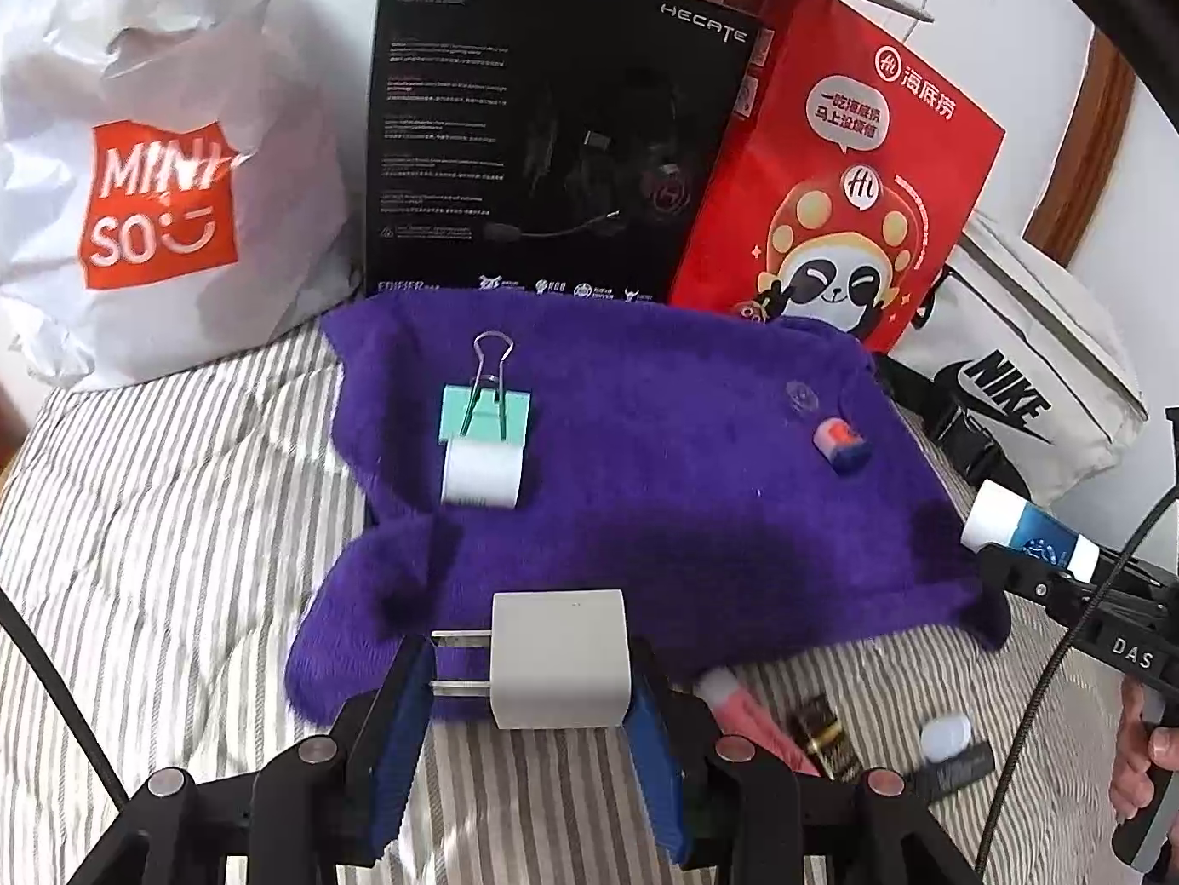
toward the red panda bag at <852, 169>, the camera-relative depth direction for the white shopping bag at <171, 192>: farther
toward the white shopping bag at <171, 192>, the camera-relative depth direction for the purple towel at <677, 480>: closer
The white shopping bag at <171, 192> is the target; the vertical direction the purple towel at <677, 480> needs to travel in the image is up.
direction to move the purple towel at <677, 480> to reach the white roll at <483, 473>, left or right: left
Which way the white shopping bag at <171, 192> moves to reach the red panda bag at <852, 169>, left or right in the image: right.
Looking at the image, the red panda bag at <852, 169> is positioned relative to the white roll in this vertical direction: up.
